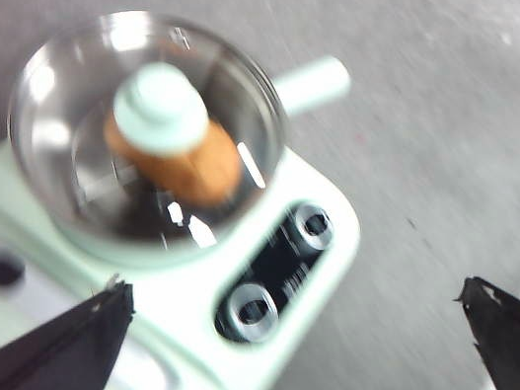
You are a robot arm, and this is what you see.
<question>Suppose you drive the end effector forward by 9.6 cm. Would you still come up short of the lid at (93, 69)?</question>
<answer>Yes</answer>
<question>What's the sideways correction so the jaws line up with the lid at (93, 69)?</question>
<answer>Left 12.7 cm</answer>
